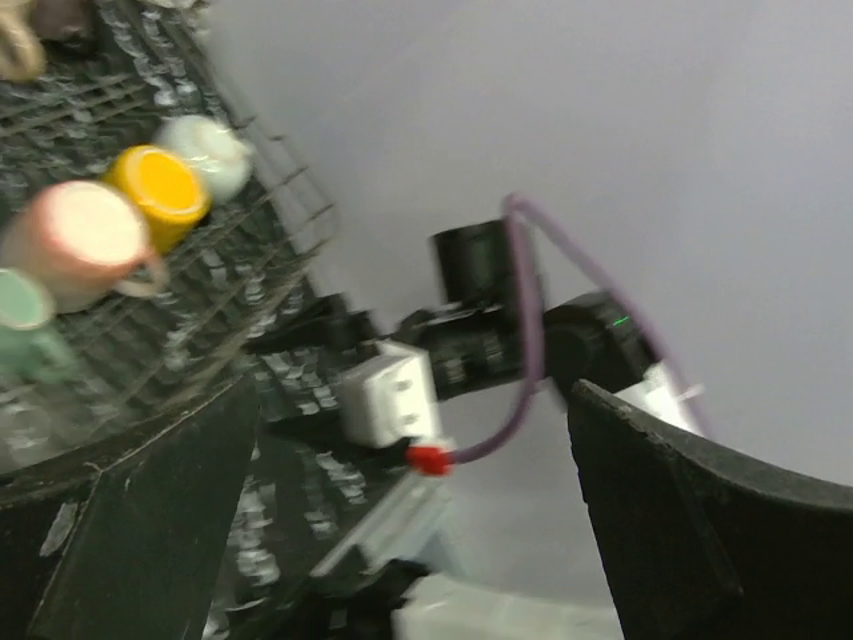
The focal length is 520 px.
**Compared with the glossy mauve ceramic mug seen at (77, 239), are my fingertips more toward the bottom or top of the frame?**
Bottom.

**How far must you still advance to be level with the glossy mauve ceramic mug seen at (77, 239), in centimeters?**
21.9

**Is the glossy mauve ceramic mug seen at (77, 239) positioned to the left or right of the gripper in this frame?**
left

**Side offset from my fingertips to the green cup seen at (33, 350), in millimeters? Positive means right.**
-283

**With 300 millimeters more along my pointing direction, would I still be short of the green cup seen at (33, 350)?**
No.

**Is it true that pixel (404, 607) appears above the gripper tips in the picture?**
No.

